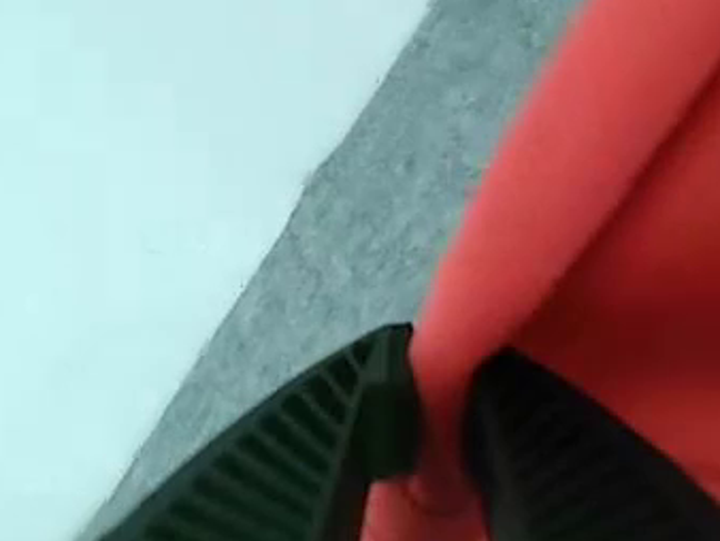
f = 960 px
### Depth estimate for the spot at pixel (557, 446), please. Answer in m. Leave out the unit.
0.104

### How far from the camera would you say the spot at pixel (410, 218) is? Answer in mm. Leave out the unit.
432

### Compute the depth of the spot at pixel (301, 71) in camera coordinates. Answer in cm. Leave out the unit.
45.5

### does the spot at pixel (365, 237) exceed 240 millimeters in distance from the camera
Yep.

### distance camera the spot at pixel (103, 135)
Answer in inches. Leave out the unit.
17.6

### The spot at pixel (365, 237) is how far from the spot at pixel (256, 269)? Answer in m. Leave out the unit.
0.091

